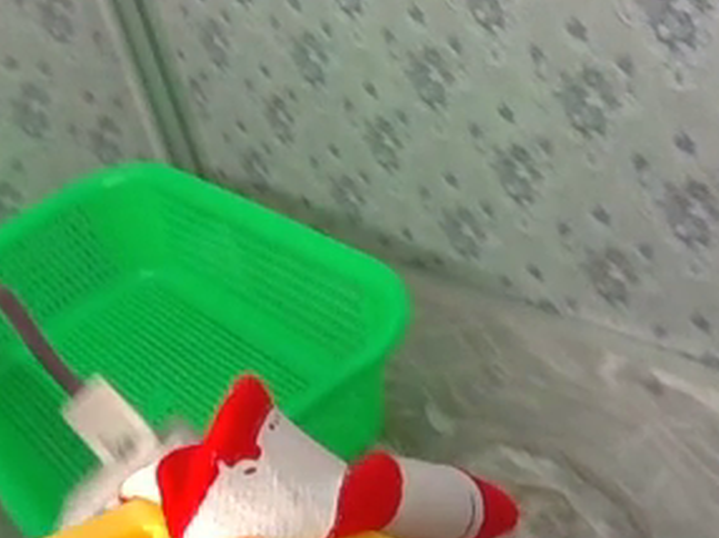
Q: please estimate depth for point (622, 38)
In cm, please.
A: 56.0 centimetres
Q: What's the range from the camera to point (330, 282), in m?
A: 0.655 metres
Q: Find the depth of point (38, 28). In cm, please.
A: 79.6 centimetres
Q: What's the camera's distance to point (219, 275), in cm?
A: 77.8 centimetres
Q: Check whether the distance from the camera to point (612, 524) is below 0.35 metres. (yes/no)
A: no
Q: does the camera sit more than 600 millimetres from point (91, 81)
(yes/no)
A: yes
